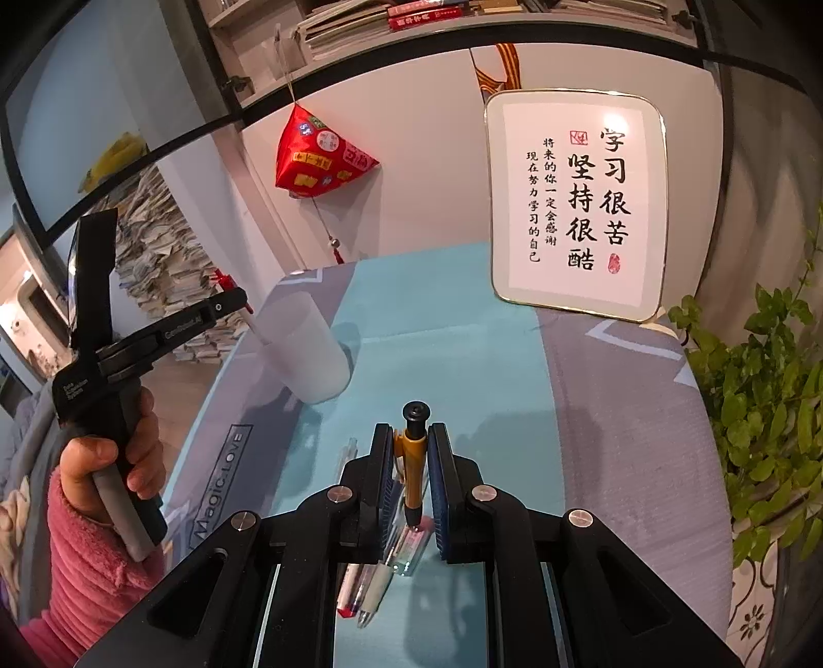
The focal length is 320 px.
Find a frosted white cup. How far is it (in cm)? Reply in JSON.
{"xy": [307, 358], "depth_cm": 28.2}
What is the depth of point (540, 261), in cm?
30.6
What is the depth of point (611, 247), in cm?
25.8
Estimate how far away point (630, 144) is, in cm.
20.1
